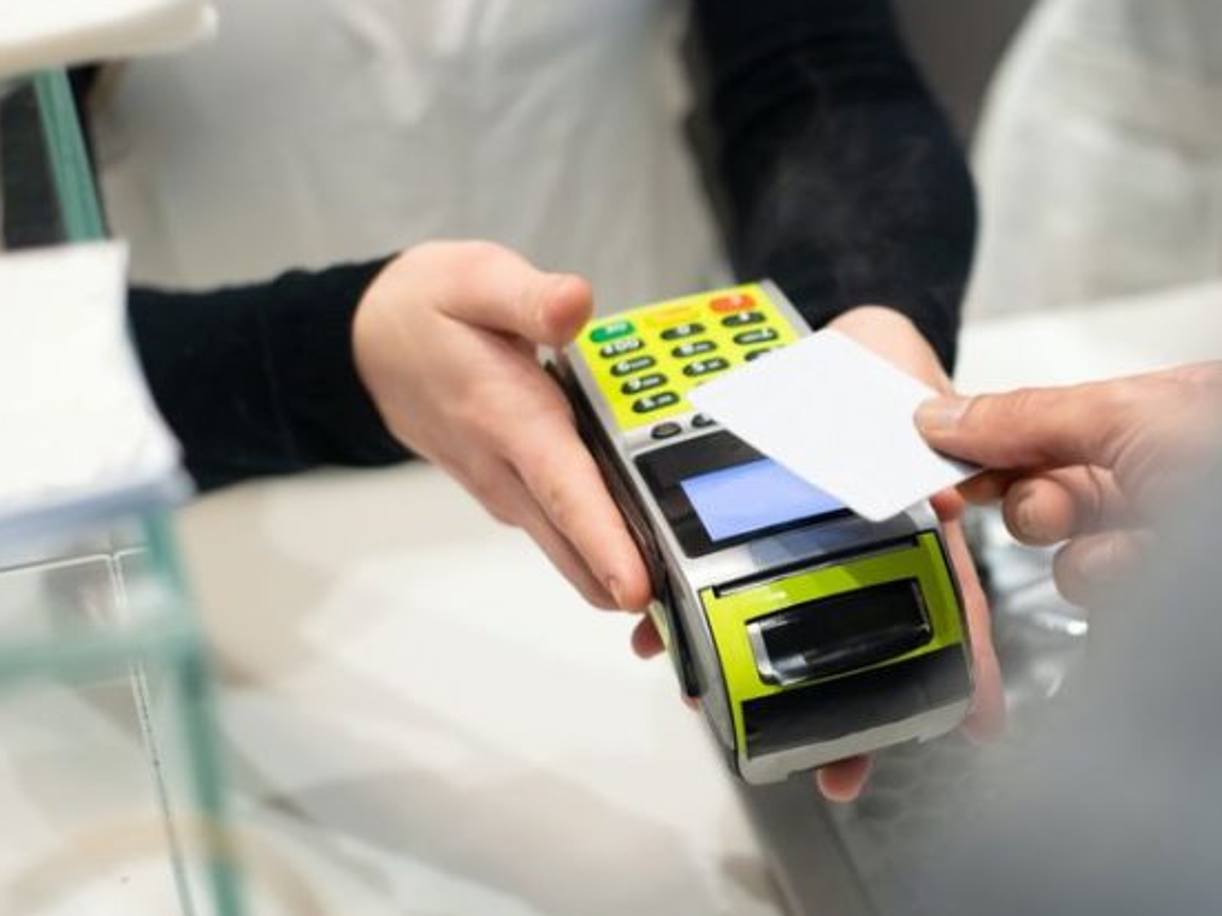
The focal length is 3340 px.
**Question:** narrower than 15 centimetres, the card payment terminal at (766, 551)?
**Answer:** yes

